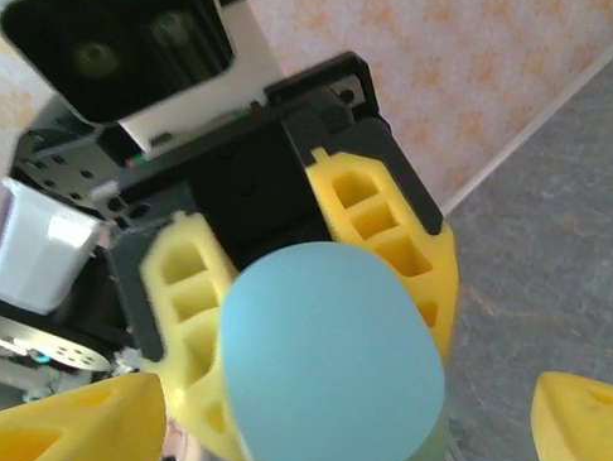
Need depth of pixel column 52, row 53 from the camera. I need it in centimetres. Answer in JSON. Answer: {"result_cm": 10.8}
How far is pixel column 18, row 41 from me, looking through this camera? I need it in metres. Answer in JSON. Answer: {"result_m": 0.102}
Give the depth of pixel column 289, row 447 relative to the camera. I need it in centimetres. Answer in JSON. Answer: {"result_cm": 8.9}
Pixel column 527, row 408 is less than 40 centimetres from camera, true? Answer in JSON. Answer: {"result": false}
